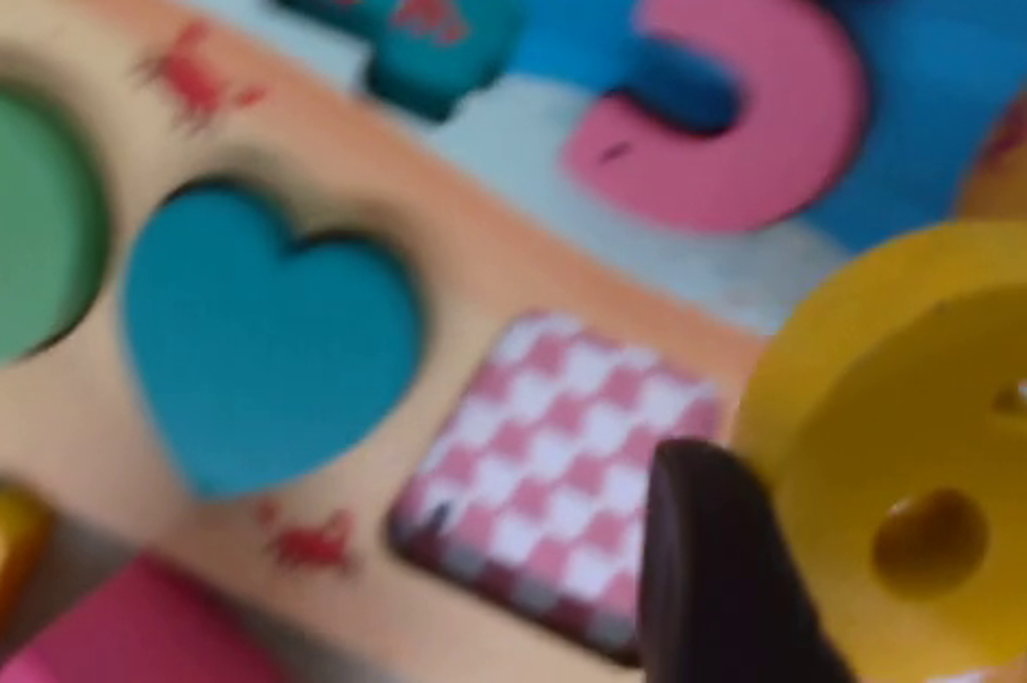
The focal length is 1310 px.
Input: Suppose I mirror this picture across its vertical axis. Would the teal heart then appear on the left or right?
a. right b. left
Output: a. right
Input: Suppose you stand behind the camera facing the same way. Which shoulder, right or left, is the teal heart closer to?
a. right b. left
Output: b. left
